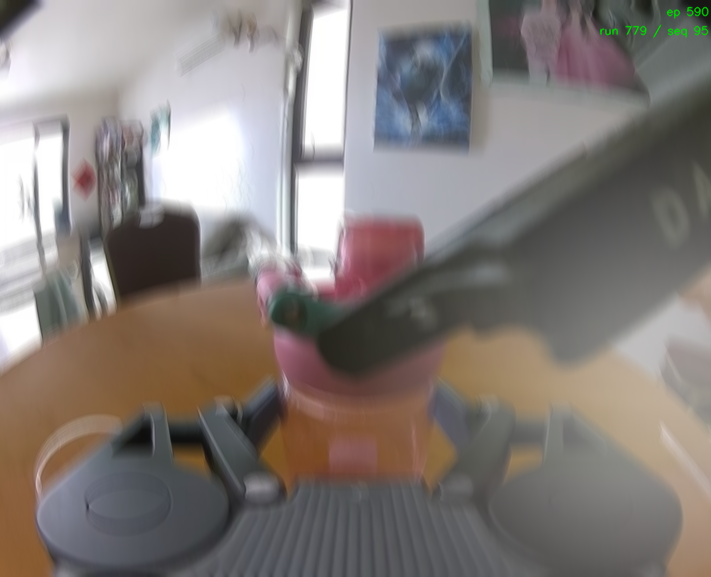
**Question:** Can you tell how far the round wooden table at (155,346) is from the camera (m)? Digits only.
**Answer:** 0.39

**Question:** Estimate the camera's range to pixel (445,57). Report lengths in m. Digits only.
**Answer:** 1.05

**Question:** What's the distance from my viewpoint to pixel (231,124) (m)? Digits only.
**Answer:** 1.88

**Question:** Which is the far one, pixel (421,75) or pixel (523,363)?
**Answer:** pixel (421,75)

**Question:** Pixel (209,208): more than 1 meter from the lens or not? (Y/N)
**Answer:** Y.

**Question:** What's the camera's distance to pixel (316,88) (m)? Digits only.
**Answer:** 1.53

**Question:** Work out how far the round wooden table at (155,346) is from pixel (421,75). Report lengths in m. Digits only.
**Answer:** 1.38

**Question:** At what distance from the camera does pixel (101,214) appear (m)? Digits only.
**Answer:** 3.20

